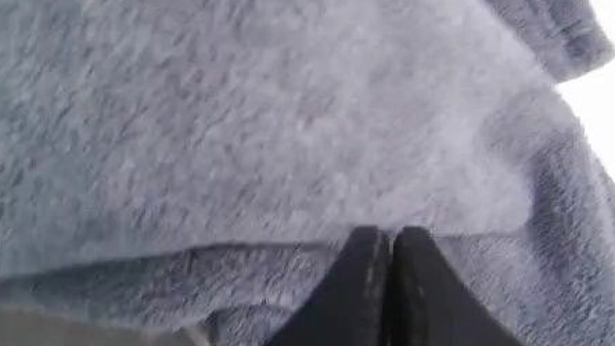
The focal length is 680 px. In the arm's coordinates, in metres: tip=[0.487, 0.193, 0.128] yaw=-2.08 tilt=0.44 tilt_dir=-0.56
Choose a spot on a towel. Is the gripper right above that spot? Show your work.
Towel: pixel (258, 53)
Where the gripper would land: (368, 241)
Gap right in the image: about -0.028 m
Gap up in the image: about 0.050 m
Image right, in the arm's axes = (cos(yaw), sin(yaw)) = (cos(-2.08), sin(-2.08)) = (-0.487, -0.873)
Image up, in the arm's axes = (-sin(yaw), cos(yaw)) = (0.873, -0.487)
Move = gap right * image right + gap up * image up = -0.028 * (-0.487, -0.873) + 0.050 * (0.873, -0.487) = (0.057, 0.000) m
Goal = tip + move = (0.487, 0.193) + (0.057, 0.000) = (0.544, 0.193) m
Length of the move = sqrt(0.057^2 + 0.000^2) = 0.057 m
Lined up (within 0.02 m)? 0.057 >= 0.02, so no
